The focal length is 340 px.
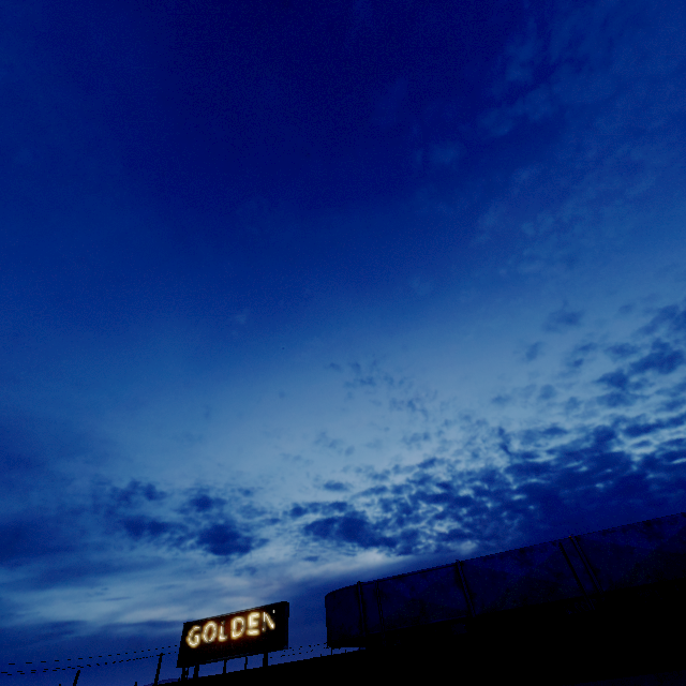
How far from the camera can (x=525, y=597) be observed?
9.29 feet

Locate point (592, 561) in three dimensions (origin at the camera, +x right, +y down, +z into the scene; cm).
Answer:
(203, 178, 280)

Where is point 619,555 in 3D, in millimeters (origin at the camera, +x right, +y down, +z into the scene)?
(2216, 1708, 2754)

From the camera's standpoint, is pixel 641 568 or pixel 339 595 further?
pixel 339 595

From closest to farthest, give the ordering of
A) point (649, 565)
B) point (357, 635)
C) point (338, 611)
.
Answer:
point (649, 565) < point (357, 635) < point (338, 611)

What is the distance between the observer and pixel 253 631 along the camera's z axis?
14594 mm

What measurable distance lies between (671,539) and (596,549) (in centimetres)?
53

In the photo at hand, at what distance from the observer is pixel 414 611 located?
3080 millimetres

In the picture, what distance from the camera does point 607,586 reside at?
2.68 metres

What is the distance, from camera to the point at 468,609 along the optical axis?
2.93 metres

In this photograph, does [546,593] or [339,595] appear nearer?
[546,593]

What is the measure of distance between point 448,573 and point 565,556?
991 mm

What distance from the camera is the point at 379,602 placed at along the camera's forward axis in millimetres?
3201

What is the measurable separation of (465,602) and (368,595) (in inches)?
35.6

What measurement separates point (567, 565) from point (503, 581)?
0.54 meters

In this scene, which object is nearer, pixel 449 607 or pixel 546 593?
pixel 546 593

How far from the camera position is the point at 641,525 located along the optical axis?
110 inches

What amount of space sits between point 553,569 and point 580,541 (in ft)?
1.08

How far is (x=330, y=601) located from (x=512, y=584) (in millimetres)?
1784

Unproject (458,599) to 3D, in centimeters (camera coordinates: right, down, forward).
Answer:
(101, 225, 300)

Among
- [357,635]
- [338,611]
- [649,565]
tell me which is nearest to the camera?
[649,565]

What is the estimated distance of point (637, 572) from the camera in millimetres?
2654

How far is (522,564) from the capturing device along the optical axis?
2.97 meters
